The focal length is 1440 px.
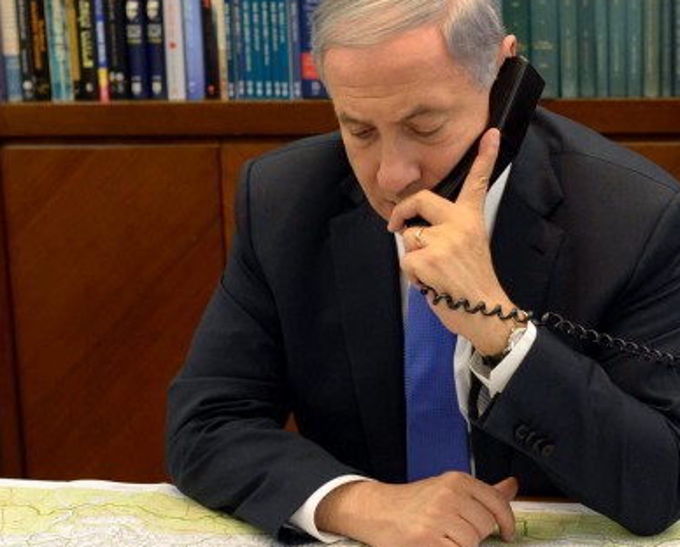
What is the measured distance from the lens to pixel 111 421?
355 cm

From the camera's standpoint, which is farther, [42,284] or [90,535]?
[42,284]

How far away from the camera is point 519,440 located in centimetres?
164

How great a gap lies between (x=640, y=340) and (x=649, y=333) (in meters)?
0.01

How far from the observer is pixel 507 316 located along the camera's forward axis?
63.7 inches

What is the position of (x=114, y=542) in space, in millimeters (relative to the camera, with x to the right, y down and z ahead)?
(-244, 292, 1588)

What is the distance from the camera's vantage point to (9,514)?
1677mm

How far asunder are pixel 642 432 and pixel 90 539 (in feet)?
2.07

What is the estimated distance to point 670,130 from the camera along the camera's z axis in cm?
314

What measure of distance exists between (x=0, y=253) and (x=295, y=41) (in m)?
0.89

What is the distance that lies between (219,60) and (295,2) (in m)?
0.22

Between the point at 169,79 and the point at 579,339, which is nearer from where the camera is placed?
the point at 579,339

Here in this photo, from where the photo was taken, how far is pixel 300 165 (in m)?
2.01

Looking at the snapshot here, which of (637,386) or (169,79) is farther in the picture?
(169,79)

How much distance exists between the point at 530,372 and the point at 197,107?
1.82 m

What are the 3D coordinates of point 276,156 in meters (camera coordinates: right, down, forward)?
(-0.09, -0.17, 2.06)

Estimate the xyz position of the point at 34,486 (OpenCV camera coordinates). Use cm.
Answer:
(-37, 26, 176)

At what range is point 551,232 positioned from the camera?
182 cm

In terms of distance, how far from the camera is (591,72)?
3.16 m

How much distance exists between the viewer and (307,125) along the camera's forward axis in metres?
3.25

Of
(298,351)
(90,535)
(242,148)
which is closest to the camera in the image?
(90,535)

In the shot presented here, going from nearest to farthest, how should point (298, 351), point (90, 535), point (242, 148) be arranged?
1. point (90, 535)
2. point (298, 351)
3. point (242, 148)

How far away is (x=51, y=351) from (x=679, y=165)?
5.07 ft
